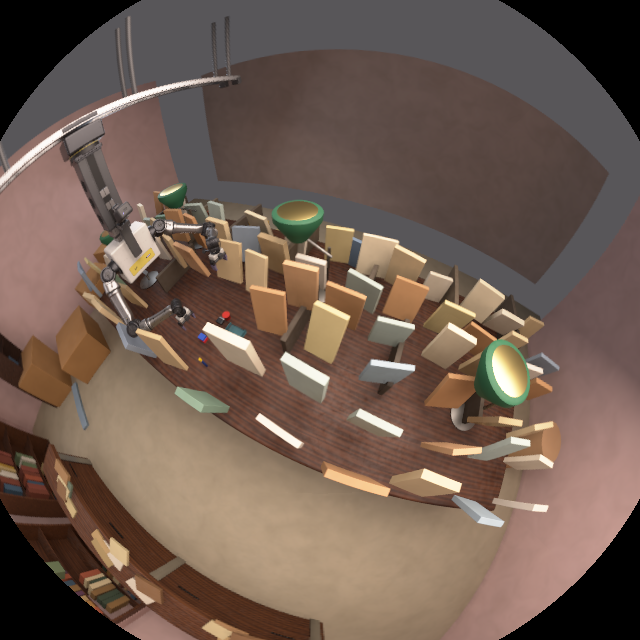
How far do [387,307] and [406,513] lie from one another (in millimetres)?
1991

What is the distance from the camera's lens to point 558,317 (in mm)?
1858

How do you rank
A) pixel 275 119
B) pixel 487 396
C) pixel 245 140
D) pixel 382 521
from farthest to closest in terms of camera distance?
pixel 245 140
pixel 275 119
pixel 382 521
pixel 487 396

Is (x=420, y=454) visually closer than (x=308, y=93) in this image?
Yes

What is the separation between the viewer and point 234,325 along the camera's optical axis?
161.2 centimetres

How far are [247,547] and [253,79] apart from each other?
722.8cm

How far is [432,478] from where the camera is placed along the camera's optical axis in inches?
27.44

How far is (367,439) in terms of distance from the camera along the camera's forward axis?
1227mm

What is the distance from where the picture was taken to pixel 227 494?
1499 mm

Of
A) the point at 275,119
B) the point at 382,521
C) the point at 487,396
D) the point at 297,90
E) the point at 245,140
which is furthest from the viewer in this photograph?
the point at 245,140

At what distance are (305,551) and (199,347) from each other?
2094 millimetres

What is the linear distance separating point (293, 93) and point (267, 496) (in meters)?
6.075

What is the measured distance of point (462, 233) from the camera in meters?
3.659

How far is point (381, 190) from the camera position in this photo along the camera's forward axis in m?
3.810

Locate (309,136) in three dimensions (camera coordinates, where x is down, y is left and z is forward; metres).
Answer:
(-3.693, 0.211, 3.371)

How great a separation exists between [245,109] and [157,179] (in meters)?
2.474

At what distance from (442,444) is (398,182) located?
4.298 m

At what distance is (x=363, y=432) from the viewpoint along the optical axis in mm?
1252

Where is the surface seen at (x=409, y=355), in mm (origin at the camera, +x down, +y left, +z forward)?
(267, -673, 1556)

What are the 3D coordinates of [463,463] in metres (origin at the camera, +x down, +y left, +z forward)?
(1.010, -1.010, 1.092)

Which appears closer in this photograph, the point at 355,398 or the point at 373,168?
the point at 355,398

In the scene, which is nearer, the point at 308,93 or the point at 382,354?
the point at 382,354

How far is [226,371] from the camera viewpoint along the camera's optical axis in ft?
4.699
